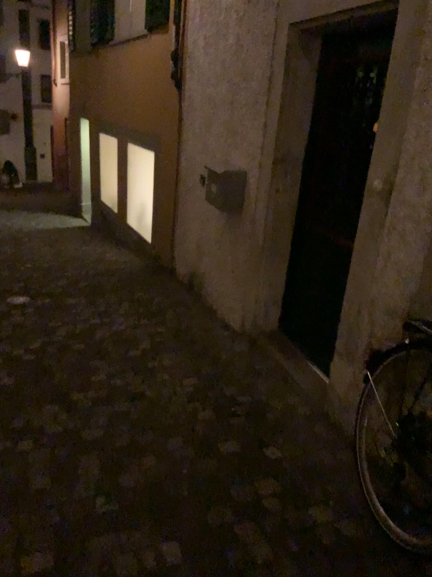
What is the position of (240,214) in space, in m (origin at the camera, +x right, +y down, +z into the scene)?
(0.18, -0.47, 3.36)

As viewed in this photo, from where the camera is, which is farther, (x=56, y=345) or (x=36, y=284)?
(x=36, y=284)

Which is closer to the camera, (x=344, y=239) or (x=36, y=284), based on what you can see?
(x=344, y=239)

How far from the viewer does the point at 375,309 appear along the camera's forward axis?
2.00 metres

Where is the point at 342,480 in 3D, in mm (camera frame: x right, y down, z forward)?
(521, 811, 1971)

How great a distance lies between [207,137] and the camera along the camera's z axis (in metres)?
4.07

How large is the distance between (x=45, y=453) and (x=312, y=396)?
54.7 inches

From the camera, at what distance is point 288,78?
2.79m

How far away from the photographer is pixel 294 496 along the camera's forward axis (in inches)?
73.1

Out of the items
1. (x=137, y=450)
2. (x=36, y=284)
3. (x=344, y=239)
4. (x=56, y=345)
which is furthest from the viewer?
(x=36, y=284)

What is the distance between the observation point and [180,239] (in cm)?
495

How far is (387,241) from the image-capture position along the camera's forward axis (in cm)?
191

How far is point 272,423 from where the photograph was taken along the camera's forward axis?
7.76 ft

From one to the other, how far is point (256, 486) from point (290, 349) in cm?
137

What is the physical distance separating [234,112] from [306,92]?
2.56 feet

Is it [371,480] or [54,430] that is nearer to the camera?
[371,480]

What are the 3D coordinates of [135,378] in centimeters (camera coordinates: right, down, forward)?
(-46, 56, 279)

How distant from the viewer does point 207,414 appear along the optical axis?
2.42 meters

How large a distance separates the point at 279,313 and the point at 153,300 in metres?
1.37

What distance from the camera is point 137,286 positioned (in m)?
4.73

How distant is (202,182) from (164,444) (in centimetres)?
197

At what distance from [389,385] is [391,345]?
0.60ft

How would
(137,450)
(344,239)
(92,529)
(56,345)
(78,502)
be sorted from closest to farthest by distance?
(92,529) → (78,502) → (137,450) → (344,239) → (56,345)
